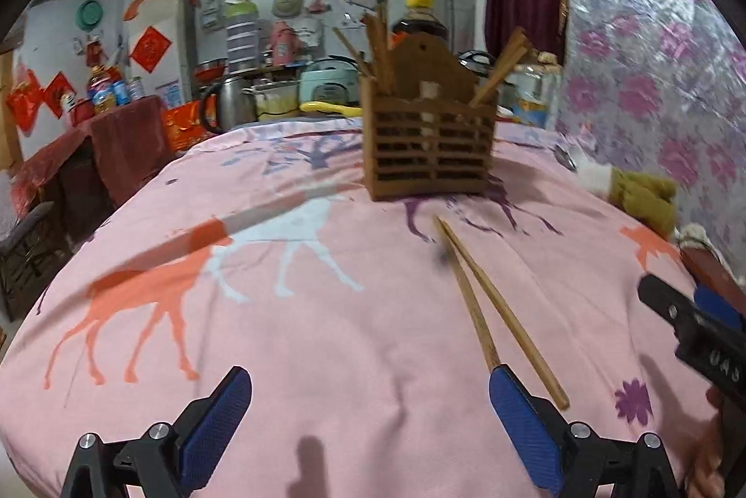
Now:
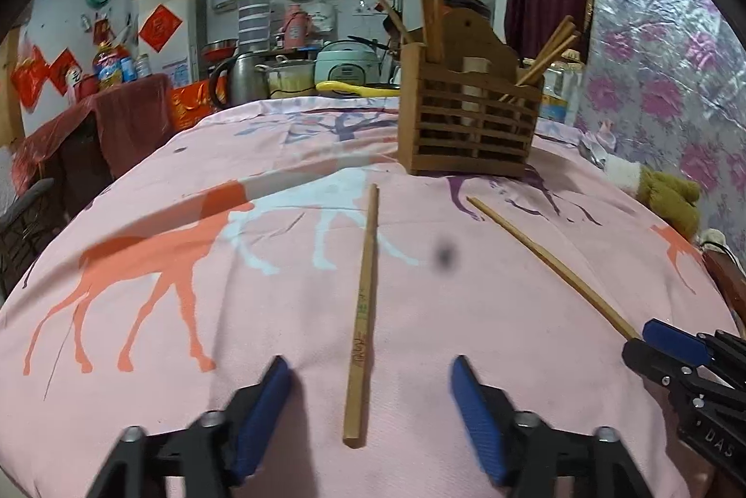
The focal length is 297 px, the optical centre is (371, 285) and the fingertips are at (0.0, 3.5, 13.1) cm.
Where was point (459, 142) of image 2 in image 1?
[417, 166]
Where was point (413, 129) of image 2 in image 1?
[372, 158]
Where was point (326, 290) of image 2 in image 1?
[285, 315]
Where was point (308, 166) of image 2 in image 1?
[278, 201]
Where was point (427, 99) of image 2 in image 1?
[382, 130]
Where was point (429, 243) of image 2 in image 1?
[377, 269]
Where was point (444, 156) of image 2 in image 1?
[402, 180]
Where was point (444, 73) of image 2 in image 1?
[396, 104]
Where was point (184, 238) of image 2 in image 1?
[174, 271]
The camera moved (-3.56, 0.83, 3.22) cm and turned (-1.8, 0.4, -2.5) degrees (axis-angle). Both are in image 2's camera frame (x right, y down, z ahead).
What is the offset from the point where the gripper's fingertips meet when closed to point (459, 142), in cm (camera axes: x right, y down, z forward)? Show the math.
Match in image 1: (417, 166)
Lens distortion: too large to triangulate
Depth ≈ 26.3 cm
Right of the camera ≈ 8.8 cm
Down from the camera ≈ -14.3 cm
From the fingertips = (right, down, depth) - fingertips = (8.8, -14.3, 26.3) - (0.0, 3.5, 13.1) = (8.8, -17.8, 13.2) cm
Between the fingers? no
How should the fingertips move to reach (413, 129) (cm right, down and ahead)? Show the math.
Match in image 1: (372, 158)
Lens distortion: too large to triangulate
Depth ≈ 25.2 cm
Right of the camera ≈ 4.0 cm
Down from the camera ≈ -14.9 cm
From the fingertips = (right, down, depth) - fingertips = (4.0, -14.9, 25.2) - (0.0, 3.5, 13.1) = (4.0, -18.4, 12.1) cm
Between the fingers? no
